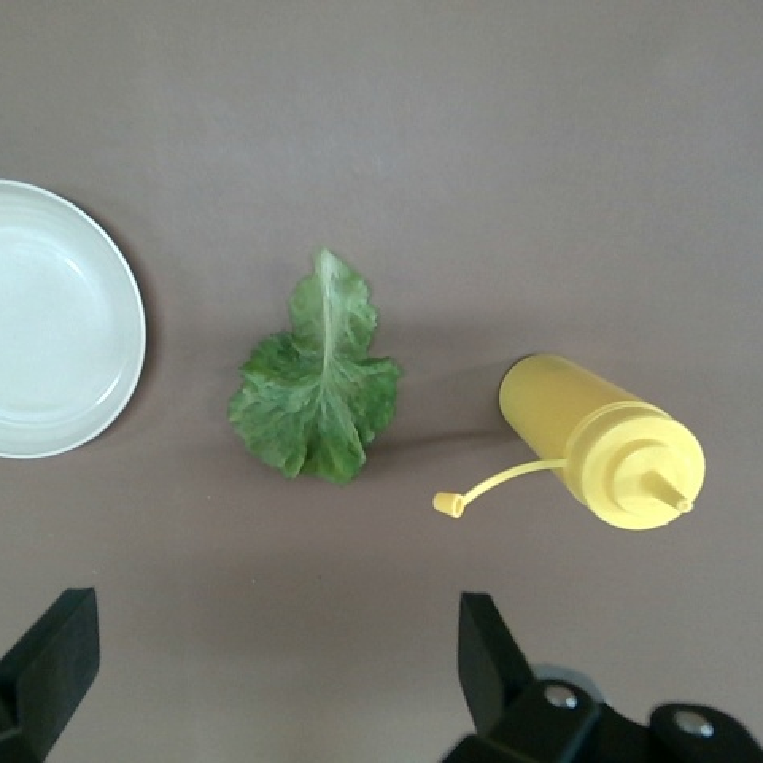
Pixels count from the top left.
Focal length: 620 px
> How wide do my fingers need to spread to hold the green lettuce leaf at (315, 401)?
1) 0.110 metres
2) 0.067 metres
1
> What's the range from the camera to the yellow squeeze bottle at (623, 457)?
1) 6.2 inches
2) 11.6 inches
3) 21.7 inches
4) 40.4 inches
2
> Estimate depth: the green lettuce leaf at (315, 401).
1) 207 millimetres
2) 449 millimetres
2
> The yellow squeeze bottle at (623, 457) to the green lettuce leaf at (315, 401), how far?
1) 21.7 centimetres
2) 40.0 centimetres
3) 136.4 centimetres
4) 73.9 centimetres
1
